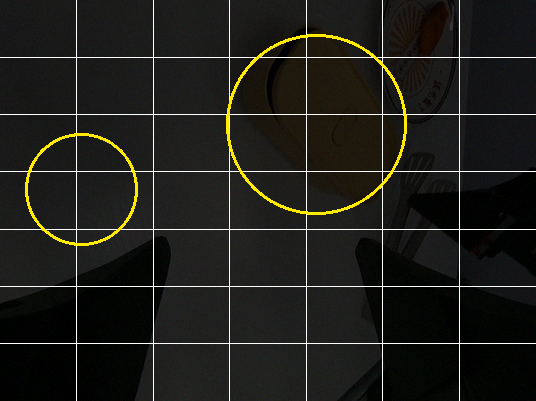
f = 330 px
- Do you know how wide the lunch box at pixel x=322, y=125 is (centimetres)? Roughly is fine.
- about 11 cm
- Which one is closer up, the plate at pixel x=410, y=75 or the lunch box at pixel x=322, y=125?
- the lunch box
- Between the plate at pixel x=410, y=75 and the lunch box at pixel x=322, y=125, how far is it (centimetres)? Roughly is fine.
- about 24 cm
